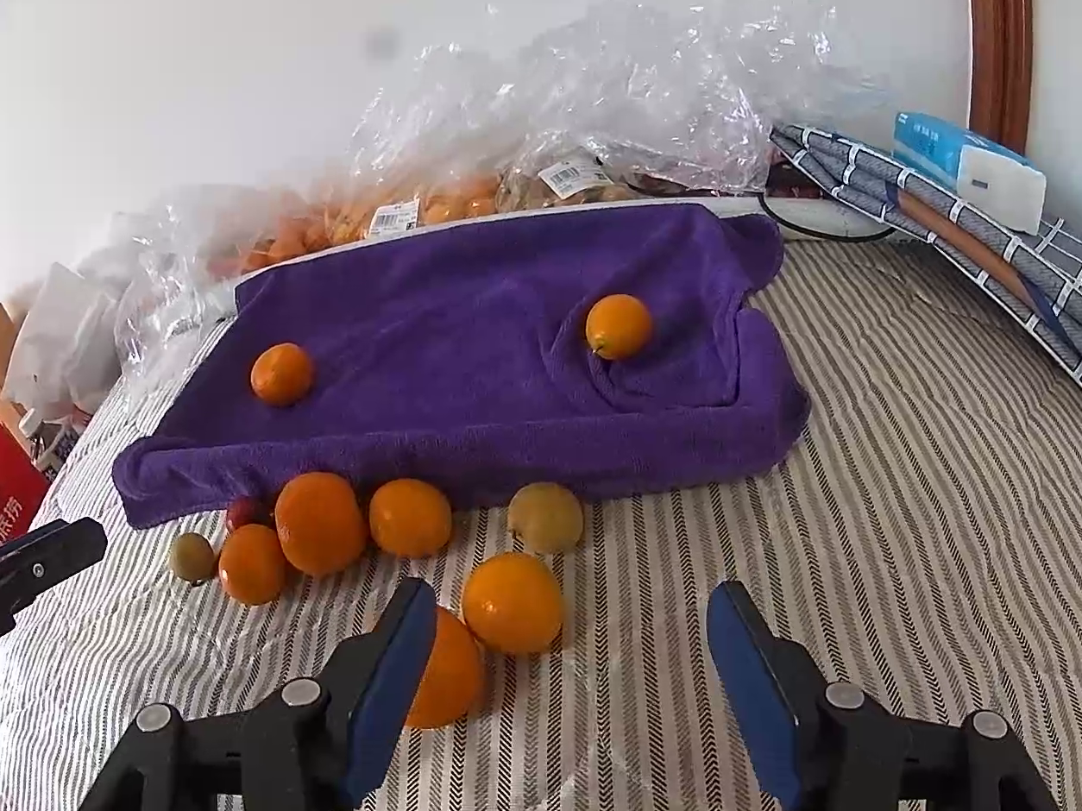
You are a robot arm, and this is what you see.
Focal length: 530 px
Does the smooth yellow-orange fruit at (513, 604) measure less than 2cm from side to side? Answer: no
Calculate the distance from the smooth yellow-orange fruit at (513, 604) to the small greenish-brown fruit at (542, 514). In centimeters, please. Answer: Close to 4cm.
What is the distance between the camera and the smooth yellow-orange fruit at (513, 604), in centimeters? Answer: Its depth is about 16cm.
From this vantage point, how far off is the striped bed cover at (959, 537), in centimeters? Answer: 17cm from the camera.
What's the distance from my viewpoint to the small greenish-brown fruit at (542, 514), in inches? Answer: 7in.
